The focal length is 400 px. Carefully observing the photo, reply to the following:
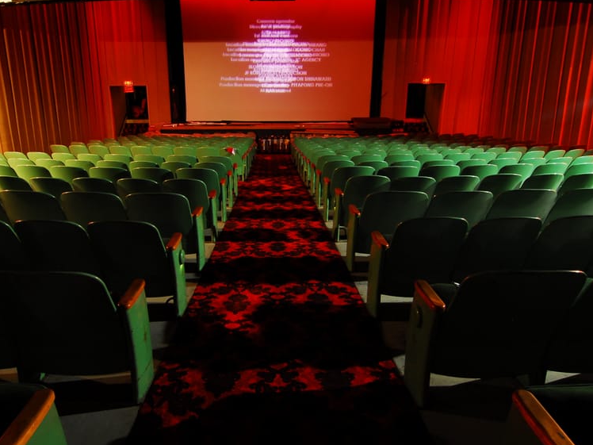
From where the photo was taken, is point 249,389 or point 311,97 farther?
point 311,97

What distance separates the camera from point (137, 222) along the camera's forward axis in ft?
7.25

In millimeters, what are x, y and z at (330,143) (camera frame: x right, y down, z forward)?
(669, -1609, 8151)

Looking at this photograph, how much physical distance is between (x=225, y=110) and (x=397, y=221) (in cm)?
1116

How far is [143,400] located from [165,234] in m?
1.48

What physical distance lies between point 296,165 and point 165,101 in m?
8.30

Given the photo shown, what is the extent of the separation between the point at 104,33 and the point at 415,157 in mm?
12684

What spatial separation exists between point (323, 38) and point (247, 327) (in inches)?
468

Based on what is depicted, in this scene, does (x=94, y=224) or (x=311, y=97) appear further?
(x=311, y=97)

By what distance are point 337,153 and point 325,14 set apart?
8266mm

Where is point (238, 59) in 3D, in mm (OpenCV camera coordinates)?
(-1895, -5288, 12613)

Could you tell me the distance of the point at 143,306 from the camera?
75.4 inches

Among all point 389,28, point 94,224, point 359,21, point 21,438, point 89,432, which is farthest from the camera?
point 389,28

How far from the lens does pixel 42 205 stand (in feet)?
9.85

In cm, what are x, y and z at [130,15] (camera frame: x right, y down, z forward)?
(-586, -731, 1344)

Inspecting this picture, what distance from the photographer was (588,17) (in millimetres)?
8846

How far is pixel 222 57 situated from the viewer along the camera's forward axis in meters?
12.7

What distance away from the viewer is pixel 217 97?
42.7 ft

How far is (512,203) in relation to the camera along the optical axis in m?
3.11

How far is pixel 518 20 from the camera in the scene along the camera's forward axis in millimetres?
11144

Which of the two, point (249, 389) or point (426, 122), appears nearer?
point (249, 389)

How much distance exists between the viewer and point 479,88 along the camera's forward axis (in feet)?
43.4

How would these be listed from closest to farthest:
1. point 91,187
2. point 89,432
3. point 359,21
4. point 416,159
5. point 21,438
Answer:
point 21,438 → point 89,432 → point 91,187 → point 416,159 → point 359,21
